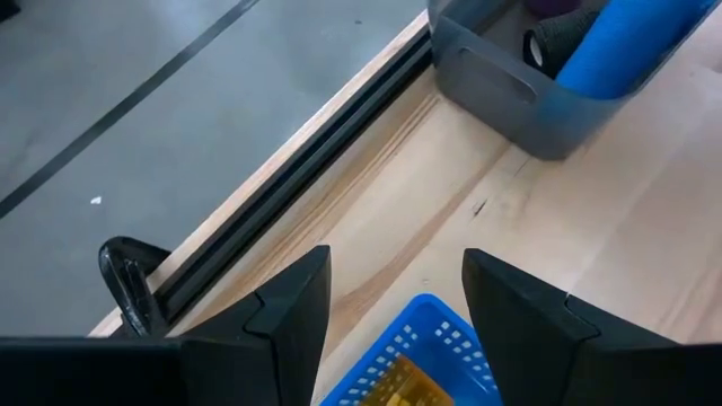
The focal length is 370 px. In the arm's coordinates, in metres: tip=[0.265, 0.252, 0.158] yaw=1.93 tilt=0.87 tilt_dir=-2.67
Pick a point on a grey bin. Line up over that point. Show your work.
Grey bin: at (547, 118)
Going straight down, the gripper lands at: (407, 329)
Offset right in the picture ≈ 0.092 m
Offset up in the picture ≈ 0.118 m
Picture right, in the arm's axes = (cos(yaw), sin(yaw)) = (cos(1.93), sin(1.93)) = (-0.352, 0.936)
Picture up, in the arm's axes = (-sin(yaw), cos(yaw)) = (-0.936, -0.352)
Move = offset right · picture right + offset up · picture up = 0.092 · (-0.352, 0.936) + 0.118 · (-0.936, -0.352) = (-0.143, 0.045) m
Target = tip + move = (0.265, 0.252) + (-0.143, 0.045) = (0.122, 0.297) m
Length of the move = √((-0.143)² + 0.045²) = 0.150 m
Lined up before the move (within 0.02 m)? 0.150 ≥ 0.02, so no
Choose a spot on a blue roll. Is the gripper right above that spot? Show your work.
Blue roll: at (640, 27)
Going straight down, the gripper lands at: (407, 329)
Offset right in the picture ≈ 0.150 m
Offset up in the picture ≈ 0.163 m
Picture right, in the arm's axes = (cos(yaw), sin(yaw)) = (cos(1.93), sin(1.93)) = (-0.352, 0.936)
Picture up, in the arm's axes = (-sin(yaw), cos(yaw)) = (-0.936, -0.352)
Move = offset right · picture right + offset up · picture up = 0.150 · (-0.352, 0.936) + 0.163 · (-0.936, -0.352) = (-0.205, 0.083) m
Target = tip + move = (0.265, 0.252) + (-0.205, 0.083) = (0.060, 0.335) m
Length of the move = √((-0.205)² + 0.083²) = 0.221 m
Lined up (within 0.02 m)? 0.221 ≥ 0.02, so no
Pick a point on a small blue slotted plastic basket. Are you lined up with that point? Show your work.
Small blue slotted plastic basket: at (430, 334)
Going straight down, the gripper lands at: (407, 329)
Offset right in the picture ≈ 0.012 m
Offset up in the picture ≈ 0.003 m
Picture right, in the arm's axes = (cos(yaw), sin(yaw)) = (cos(1.93), sin(1.93)) = (-0.352, 0.936)
Picture up, in the arm's axes = (-sin(yaw), cos(yaw)) = (-0.936, -0.352)
Move = offset right · picture right + offset up · picture up = 0.012 · (-0.352, 0.936) + 0.003 · (-0.936, -0.352) = (-0.007, 0.010) m
Target = tip + move = (0.265, 0.252) + (-0.007, 0.010) = (0.258, 0.262) m
Length of the move = √((-0.007)² + 0.010²) = 0.012 m
Lined up (within 0.02 m)? 0.012 < 0.02, so yes
